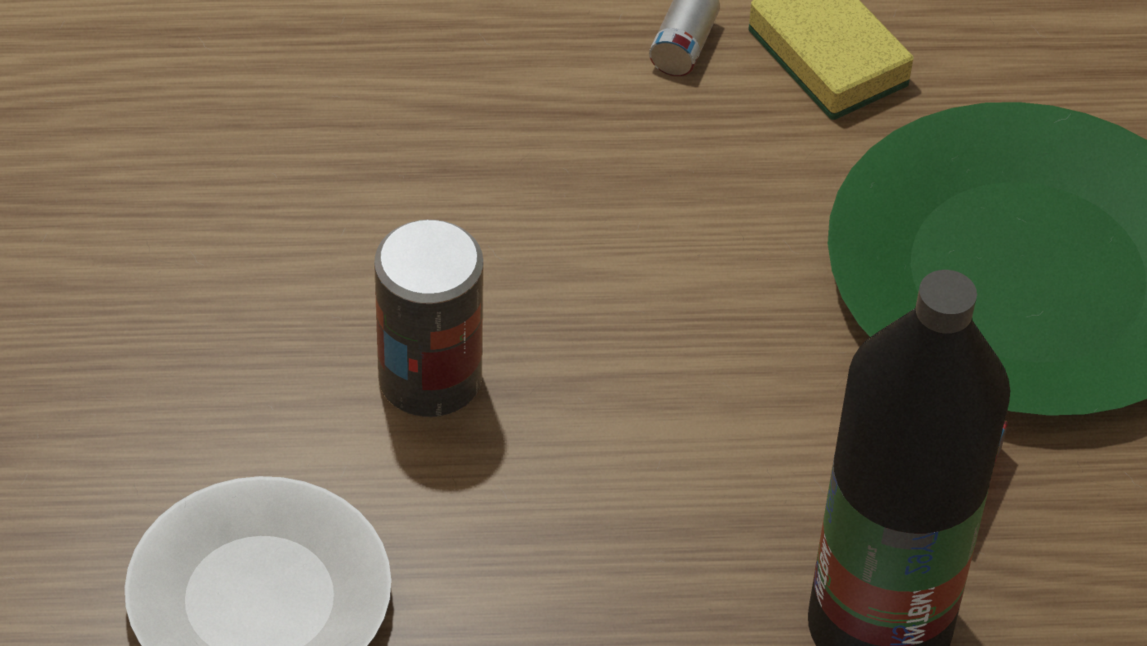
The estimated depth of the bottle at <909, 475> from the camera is 1.57m.
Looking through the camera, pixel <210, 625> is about 1.74m away.
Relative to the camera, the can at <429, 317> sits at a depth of 1.77m.
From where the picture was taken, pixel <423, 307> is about 1.76m away.
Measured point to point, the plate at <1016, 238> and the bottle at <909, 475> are 0.42m apart.
